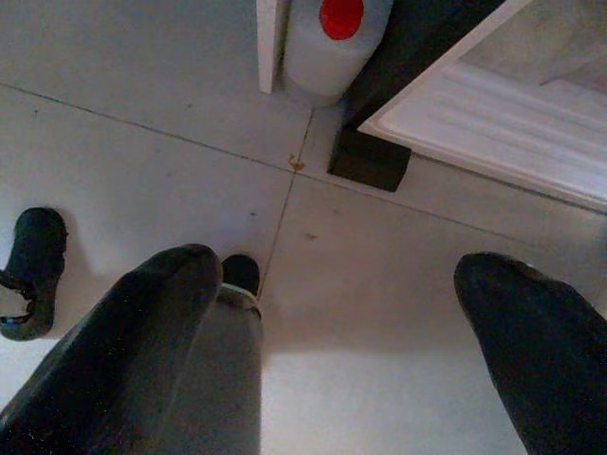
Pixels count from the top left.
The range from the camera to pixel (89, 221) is 0.547m.
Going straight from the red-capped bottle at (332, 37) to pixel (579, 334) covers 0.375m.
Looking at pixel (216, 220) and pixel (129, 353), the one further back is pixel (216, 220).
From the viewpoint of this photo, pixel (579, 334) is 0.065m away.
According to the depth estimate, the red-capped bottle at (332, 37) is 0.380m from the camera.
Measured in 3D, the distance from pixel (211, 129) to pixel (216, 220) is 0.131m.
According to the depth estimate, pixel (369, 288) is 0.601m from the camera.
